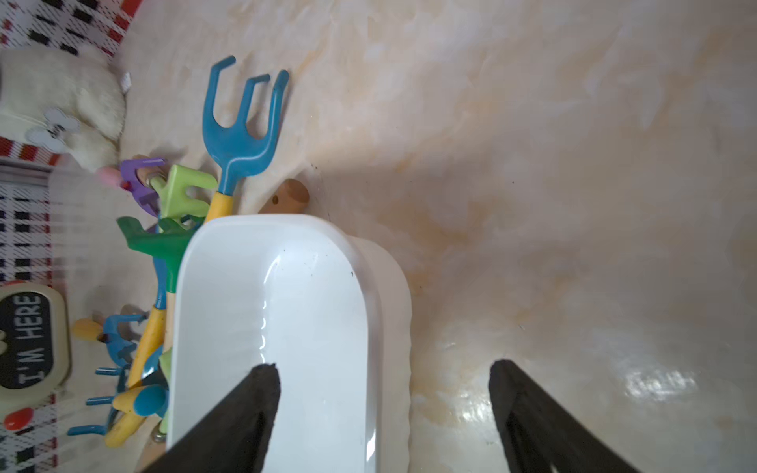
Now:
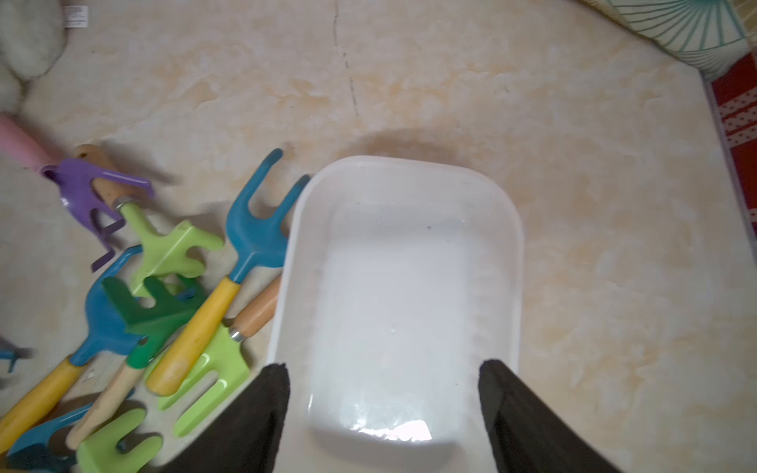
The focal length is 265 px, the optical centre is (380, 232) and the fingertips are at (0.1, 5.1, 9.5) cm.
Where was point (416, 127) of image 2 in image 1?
out of view
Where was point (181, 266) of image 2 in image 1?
[187, 206]
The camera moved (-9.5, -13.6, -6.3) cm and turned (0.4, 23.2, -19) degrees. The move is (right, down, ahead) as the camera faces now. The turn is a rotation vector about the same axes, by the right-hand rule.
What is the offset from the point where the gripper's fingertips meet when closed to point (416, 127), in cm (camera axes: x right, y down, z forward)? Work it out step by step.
Match in image 1: out of view, so can't triangulate
Estimated depth: about 27.2 cm
Right of the camera: about 3.7 cm
Down from the camera: about -10.0 cm
From the fingertips = (right, down, depth) - fingertips = (3.7, -10.0, 27.2) - (0.1, 5.1, 9.5) = (3.6, -15.1, 17.7) cm
Between the fingers? no
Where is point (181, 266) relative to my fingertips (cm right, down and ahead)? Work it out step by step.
Match in image 1: (187, 206)
Lens distortion: small
Without the rotation = (187, 206) rotated by (-0.4, -23.2, 19) degrees = (-25, 75)
Disparity in x = -25 - 181 = -206 px
Pixels from centre = -25 - 380 = -405 px
Depth = (focal length * move right - pixels from centre * move ahead) / disparity = (265 * (-9.5) - (-405) * (-6.3)) / (-206) = (-2517.5 - 2551.5) / (-206) = -5069 / (-206) = 24.6 cm
Right of the camera: about -18.6 cm
Down from the camera: about 2.9 cm
From the fingertips = (right, down, depth) - fingertips = (-18.6, 2.9, 24.6) - (0.1, 5.1, 9.5) = (-18.7, -2.2, 15.1) cm
Between the fingers? no
